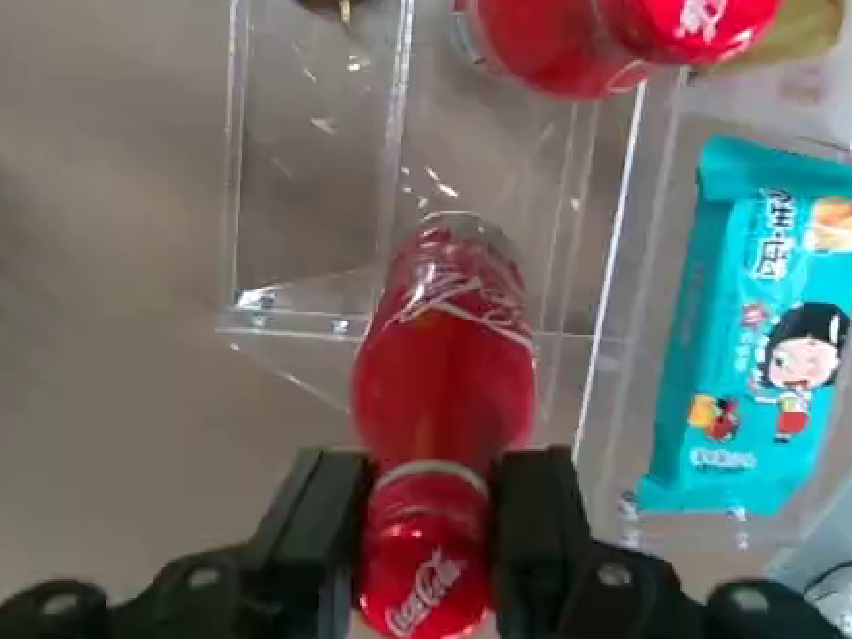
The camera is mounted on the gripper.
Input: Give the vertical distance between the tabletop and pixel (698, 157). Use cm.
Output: It's 17 cm up.
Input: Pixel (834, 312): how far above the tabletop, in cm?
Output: It's 19 cm up.
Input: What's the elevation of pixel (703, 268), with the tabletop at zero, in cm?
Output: It's 18 cm up.
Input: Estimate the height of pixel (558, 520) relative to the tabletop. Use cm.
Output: Its height is 28 cm.
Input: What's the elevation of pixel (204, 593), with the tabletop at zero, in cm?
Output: It's 29 cm up.
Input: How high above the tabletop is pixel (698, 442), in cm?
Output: Its height is 19 cm.
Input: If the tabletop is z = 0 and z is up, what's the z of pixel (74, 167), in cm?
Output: It's 0 cm up.
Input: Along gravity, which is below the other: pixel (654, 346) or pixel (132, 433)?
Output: Pixel (132, 433) is lower.
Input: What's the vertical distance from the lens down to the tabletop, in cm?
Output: The camera is at 38 cm.
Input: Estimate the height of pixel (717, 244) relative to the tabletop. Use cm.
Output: It's 18 cm up.
